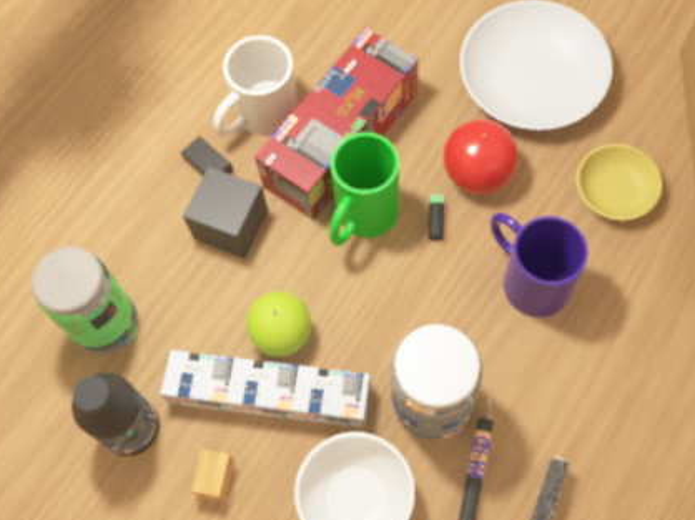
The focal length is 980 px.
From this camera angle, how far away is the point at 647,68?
1.093 m

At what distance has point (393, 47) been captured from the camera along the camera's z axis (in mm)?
1035

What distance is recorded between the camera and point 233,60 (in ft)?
3.403

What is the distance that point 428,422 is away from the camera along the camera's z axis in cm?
88.0

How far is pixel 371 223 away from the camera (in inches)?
39.28

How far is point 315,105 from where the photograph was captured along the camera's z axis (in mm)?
1013

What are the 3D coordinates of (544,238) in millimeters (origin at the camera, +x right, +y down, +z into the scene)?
(195, -21, 970)

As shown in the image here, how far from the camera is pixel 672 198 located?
1.032 m

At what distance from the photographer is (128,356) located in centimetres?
99.6

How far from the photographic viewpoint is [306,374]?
36.99 inches
